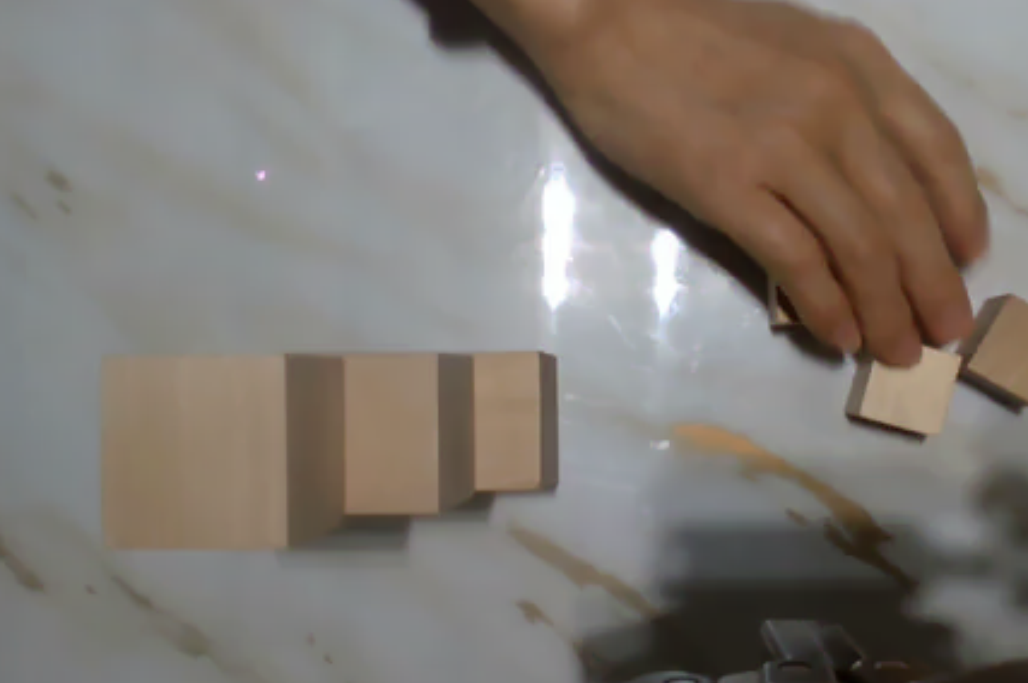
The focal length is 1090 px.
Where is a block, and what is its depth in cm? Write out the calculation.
Pixel: (220, 424)
Edge pixels: (102, 453), (343, 453)
Span in the image = 343 − 102 = 241 px
Real span ≈ 6.2 cm
Distance = focal length × real span ÷ span in the image = 1090 × 6.2 ÷ 241 = 28.0 cm
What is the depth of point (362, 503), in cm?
31.7
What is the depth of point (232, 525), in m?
0.271
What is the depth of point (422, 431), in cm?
31.7
